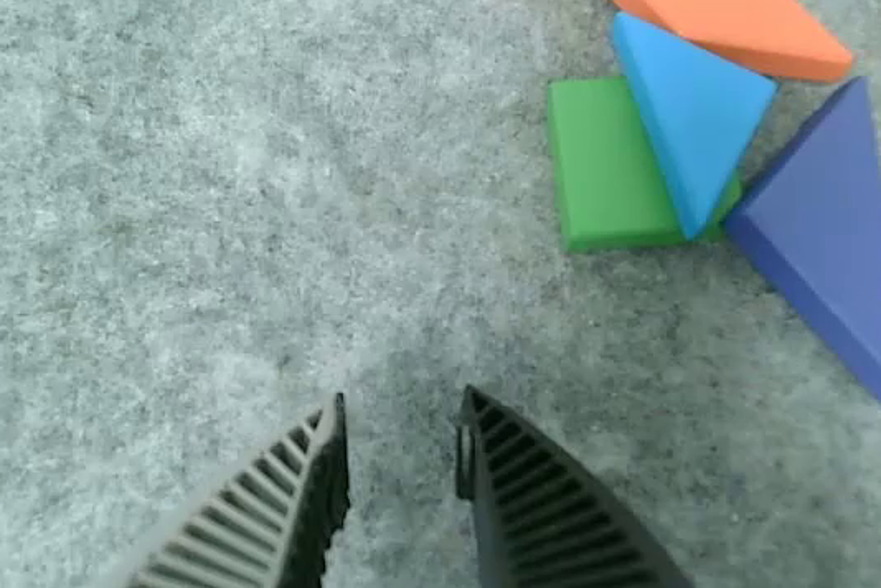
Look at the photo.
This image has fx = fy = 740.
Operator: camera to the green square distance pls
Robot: Roughly 14.3 cm
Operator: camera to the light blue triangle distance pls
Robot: Roughly 13.7 cm
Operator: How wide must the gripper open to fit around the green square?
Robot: Roughly 1.9 cm
